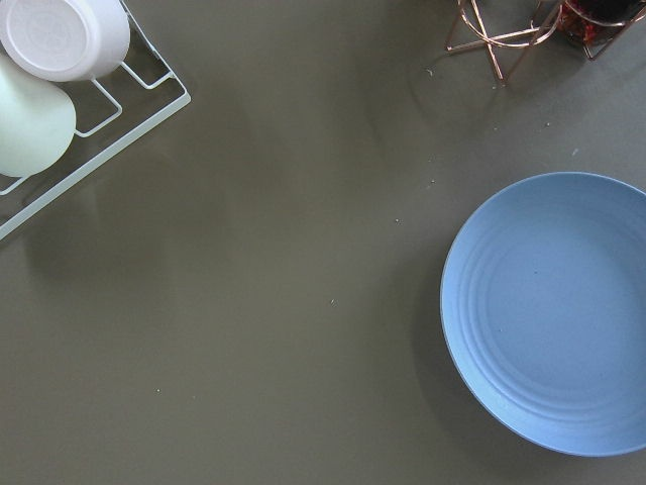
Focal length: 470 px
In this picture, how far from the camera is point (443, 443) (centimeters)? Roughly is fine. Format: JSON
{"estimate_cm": 38}
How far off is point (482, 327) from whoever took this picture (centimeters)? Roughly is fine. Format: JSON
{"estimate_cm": 39}
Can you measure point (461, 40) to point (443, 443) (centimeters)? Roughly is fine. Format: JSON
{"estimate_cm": 36}
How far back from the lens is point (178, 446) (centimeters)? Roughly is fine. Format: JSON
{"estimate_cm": 38}
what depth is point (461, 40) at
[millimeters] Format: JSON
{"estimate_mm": 447}
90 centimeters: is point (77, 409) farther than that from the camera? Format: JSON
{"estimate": false}
